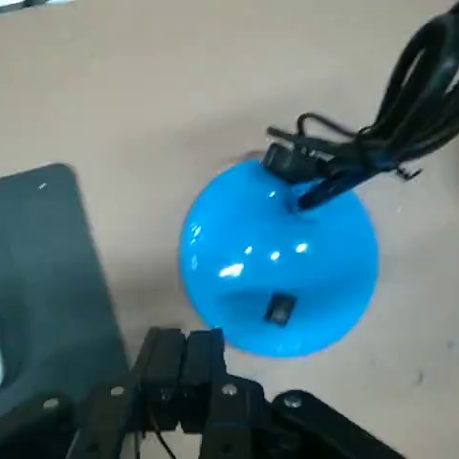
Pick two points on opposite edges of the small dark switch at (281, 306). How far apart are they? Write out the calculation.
Actual size ~ 1.9 cm
Opposite edges: (275, 323), (286, 293)
Size in pixels = sqrt((286 - 275)**2 + (323 - 293)**2) = 32 px
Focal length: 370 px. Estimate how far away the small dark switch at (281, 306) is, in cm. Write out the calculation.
Depth = focal length * actual size / size in pixels = 370 * 1.9 / 32 = 22.0 cm
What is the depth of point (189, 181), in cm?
25.8
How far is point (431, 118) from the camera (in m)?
0.108
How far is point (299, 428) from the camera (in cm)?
9.1
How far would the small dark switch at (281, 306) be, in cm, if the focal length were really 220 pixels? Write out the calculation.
Depth = focal length * actual size / size in pixels = 220 * 1.9 / 32 = 13.1 cm
